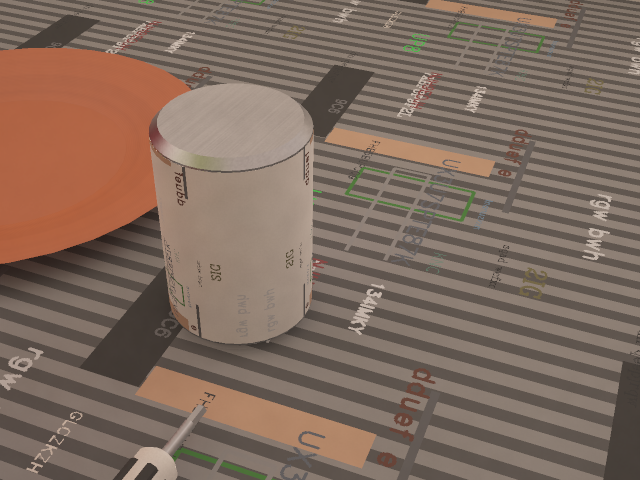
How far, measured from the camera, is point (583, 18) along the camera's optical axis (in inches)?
29.57

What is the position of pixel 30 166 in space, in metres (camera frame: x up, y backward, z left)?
(0.046, -0.552, 0.183)

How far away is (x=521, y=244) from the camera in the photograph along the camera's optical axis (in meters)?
0.501

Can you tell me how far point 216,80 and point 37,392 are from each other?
1.037 ft

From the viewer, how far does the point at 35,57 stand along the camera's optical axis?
645 mm

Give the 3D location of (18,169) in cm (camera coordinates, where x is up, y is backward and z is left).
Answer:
(4.4, -54.9, 18.9)

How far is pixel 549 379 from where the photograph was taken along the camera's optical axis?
41.8 centimetres

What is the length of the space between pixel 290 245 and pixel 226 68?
0.302 metres

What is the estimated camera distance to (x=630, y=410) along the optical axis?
0.404 m

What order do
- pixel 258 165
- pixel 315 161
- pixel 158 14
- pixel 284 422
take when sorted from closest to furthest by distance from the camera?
pixel 258 165, pixel 284 422, pixel 315 161, pixel 158 14

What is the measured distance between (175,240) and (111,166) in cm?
17.1

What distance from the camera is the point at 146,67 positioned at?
631 millimetres

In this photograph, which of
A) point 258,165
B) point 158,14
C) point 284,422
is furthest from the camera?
point 158,14

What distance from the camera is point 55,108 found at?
61.0 cm

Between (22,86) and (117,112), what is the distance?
80 millimetres

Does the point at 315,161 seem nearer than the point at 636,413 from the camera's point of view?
No

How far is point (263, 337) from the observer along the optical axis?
0.429 m

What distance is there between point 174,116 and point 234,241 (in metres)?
0.063

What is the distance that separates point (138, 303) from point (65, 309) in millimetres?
37

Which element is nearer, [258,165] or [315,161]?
[258,165]

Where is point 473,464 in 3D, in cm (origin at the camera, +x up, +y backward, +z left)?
(-9.7, -37.8, -6.6)

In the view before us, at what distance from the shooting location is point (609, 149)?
583 millimetres

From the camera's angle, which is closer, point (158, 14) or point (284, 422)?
point (284, 422)
